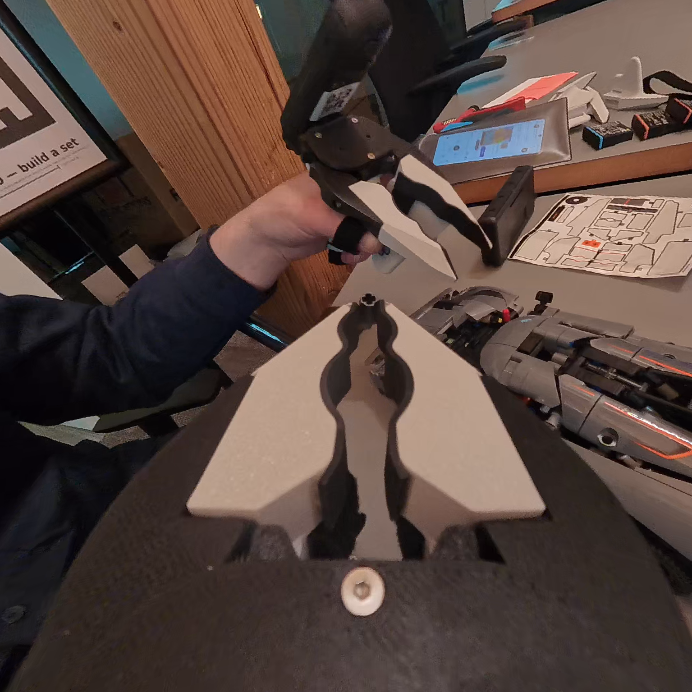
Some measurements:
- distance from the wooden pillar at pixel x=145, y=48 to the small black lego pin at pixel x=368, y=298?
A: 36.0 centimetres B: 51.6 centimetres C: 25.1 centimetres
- B
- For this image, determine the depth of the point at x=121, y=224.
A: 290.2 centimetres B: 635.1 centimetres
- A
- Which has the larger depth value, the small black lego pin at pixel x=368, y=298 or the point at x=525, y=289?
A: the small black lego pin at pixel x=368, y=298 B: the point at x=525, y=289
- B
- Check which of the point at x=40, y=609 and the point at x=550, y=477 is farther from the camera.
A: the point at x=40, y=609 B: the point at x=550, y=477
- A
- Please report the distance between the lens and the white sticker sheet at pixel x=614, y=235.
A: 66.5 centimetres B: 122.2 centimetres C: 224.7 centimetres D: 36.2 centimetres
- D
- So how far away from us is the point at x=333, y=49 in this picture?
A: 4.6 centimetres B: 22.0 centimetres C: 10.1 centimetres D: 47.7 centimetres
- B
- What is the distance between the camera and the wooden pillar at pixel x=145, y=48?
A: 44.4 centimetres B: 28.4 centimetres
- A
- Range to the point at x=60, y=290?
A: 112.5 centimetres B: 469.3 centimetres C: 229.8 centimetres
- C
